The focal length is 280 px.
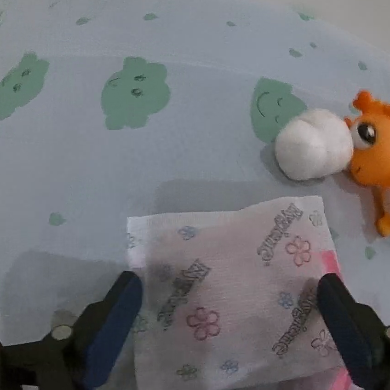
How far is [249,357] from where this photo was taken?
0.10 meters

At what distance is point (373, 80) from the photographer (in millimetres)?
213

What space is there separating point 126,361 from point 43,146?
0.12 meters

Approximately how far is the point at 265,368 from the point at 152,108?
151mm

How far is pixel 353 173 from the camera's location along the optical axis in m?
0.15

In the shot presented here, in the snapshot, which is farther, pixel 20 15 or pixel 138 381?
pixel 20 15

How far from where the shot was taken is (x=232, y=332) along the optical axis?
105 mm

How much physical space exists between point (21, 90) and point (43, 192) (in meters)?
0.09

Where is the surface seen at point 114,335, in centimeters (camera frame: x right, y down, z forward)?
(-2.7, 4.6, 8.2)

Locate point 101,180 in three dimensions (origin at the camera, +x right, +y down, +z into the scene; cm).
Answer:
(-4.8, -0.7, 13.9)

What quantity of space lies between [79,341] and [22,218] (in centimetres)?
8.2

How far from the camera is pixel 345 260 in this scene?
5.26 inches

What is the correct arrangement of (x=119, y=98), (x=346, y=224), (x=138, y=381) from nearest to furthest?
(x=138, y=381), (x=346, y=224), (x=119, y=98)

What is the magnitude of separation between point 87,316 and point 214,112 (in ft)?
0.44

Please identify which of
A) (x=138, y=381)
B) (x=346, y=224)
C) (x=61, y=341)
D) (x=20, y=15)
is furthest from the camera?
(x=20, y=15)

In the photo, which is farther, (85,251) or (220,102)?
(220,102)

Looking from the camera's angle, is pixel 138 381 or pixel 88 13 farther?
pixel 88 13

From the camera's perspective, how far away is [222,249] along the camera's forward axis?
0.395 feet

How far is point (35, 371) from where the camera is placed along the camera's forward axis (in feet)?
0.19

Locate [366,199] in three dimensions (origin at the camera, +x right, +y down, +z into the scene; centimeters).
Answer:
(10.7, 0.3, 15.3)

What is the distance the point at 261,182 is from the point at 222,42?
0.13 meters

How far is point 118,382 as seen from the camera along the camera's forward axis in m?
0.10

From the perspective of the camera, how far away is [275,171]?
154mm
